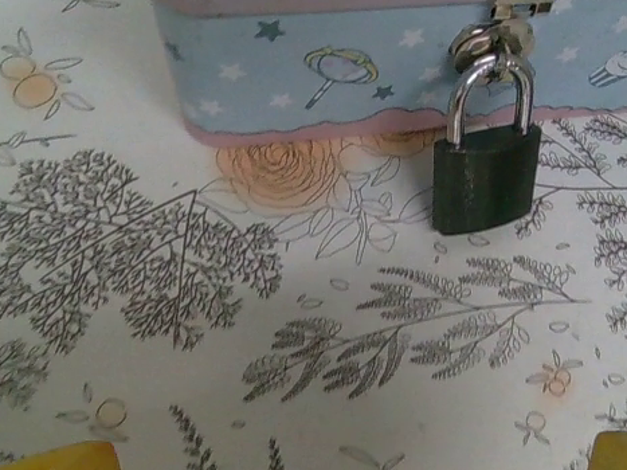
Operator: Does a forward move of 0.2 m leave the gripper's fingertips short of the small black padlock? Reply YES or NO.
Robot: NO
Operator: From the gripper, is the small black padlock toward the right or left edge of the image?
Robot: right
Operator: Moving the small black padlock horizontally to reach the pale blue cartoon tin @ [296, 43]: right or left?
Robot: left
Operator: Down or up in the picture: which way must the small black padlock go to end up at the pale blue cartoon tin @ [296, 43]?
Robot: up
